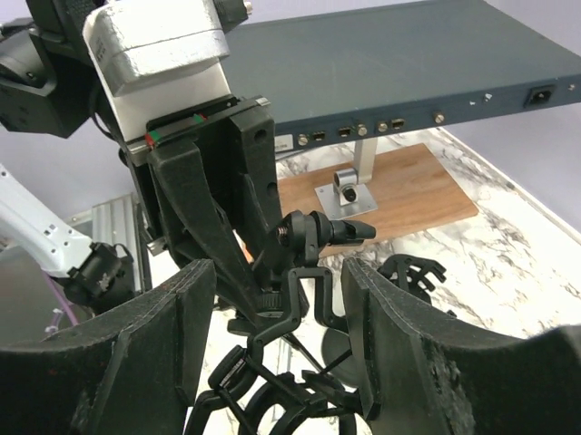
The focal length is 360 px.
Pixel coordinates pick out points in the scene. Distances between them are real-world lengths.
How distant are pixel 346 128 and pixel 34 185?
2.265 ft

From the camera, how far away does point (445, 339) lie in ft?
0.209

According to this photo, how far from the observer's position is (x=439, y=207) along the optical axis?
674 mm

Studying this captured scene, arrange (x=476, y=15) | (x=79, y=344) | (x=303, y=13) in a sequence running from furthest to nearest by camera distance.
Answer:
1. (x=303, y=13)
2. (x=476, y=15)
3. (x=79, y=344)

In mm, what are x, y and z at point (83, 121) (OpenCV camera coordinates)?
(-150, -70, 252)

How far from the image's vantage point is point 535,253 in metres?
0.595

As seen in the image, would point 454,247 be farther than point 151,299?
Yes

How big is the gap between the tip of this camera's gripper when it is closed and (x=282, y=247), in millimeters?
15

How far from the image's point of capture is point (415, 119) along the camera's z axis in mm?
409

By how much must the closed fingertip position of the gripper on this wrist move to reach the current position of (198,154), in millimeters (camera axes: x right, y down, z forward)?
(-38, -50, 15)

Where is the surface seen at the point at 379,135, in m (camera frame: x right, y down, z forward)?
(0.101, -0.098, 0.417)

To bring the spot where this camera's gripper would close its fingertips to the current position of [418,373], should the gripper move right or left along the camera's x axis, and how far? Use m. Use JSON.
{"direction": "right", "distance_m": 0.028}

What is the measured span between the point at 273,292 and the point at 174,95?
112 millimetres

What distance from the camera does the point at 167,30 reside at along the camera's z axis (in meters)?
0.122

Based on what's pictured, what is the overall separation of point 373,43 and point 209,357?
20.48 inches

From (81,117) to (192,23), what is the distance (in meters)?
0.168

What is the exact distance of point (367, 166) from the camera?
2.124 feet

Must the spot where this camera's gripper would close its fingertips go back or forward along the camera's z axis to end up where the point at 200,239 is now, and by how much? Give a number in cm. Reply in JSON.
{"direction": "forward", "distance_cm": 3.4}

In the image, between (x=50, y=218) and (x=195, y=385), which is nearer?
(x=195, y=385)

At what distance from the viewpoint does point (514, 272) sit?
57.7cm

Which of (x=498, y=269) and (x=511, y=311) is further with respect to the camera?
(x=498, y=269)

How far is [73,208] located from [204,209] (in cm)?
77.8

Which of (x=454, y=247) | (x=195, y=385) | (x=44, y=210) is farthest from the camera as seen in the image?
(x=454, y=247)

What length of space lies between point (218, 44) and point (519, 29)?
541 mm

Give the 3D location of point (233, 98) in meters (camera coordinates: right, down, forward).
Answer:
(-0.031, -0.064, 0.188)

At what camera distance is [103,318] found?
0.086 metres

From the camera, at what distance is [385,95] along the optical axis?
0.400 metres
